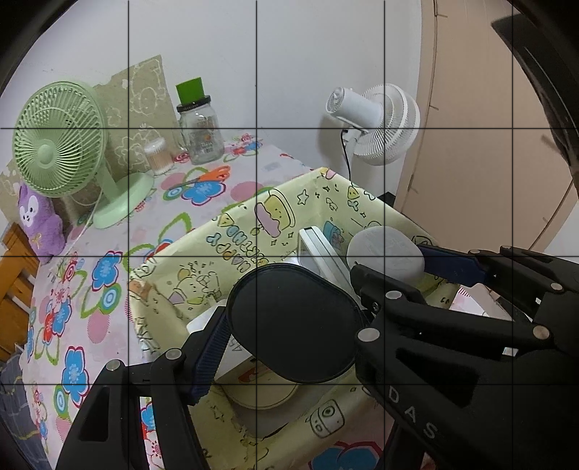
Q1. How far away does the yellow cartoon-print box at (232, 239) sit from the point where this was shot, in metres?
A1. roughly 0.172 m

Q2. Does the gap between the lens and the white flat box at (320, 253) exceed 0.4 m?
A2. no

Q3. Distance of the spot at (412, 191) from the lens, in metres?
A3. roughly 1.120 m

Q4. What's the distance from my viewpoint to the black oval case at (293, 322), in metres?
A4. roughly 0.105 m

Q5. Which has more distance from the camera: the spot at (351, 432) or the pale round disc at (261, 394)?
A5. the pale round disc at (261, 394)

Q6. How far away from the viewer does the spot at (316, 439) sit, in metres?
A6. roughly 0.070 m

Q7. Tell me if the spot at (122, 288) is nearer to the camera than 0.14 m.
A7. no

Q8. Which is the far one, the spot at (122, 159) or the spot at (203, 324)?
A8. the spot at (122, 159)

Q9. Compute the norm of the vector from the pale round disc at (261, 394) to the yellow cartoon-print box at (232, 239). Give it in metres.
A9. roughly 0.128 m

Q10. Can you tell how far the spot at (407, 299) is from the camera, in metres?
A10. roughly 0.083 m

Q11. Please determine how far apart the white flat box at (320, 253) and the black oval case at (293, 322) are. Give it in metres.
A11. roughly 0.093 m

